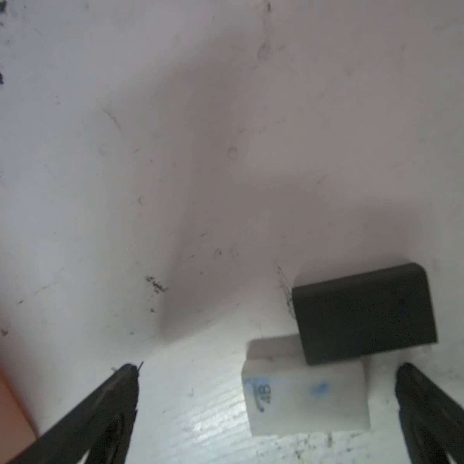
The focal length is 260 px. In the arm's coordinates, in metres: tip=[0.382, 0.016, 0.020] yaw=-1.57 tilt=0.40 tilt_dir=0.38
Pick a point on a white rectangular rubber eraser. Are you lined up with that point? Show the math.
White rectangular rubber eraser: pixel (304, 396)
Spot straight below the gripper: (268, 378)
Error right in the picture ≈ 0.013 m
Error up in the picture ≈ -0.006 m
Picture right, in the arm's axes = (cos(yaw), sin(yaw)) = (cos(-1.57), sin(-1.57)) = (0.001, -1.000)
Picture up, in the arm's axes = (-sin(yaw), cos(yaw)) = (1.000, 0.001)
Move = error right · picture right + error up · picture up = 0.013 · (0.001, -1.000) + (-0.006) · (1.000, 0.001) = (-0.006, -0.013) m
Goal = tip + move = (0.382, 0.016) + (-0.006, -0.013) = (0.376, 0.003) m
Length of the move = √((-0.006)² + (-0.013)²) = 0.014 m
Lined up (within 0.02 m)? 0.014 < 0.02, so yes
